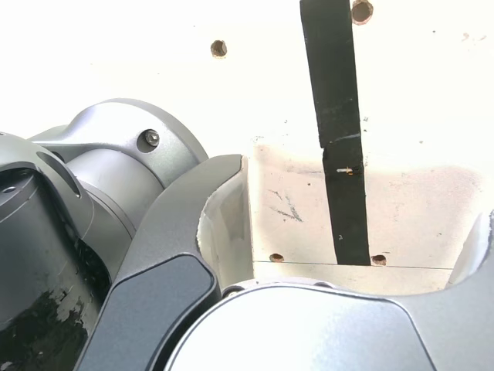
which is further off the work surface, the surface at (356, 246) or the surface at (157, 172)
the surface at (157, 172)
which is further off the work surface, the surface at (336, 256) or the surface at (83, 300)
the surface at (83, 300)
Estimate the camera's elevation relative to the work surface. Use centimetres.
14.6 cm
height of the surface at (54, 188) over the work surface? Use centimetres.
8.1 cm
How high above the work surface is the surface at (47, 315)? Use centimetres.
10.6 cm
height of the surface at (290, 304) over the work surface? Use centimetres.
10.9 cm
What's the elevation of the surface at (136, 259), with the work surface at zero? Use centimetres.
10.3 cm
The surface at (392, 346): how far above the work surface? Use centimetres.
11.3 cm
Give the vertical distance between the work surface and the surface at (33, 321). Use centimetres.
11.0 cm
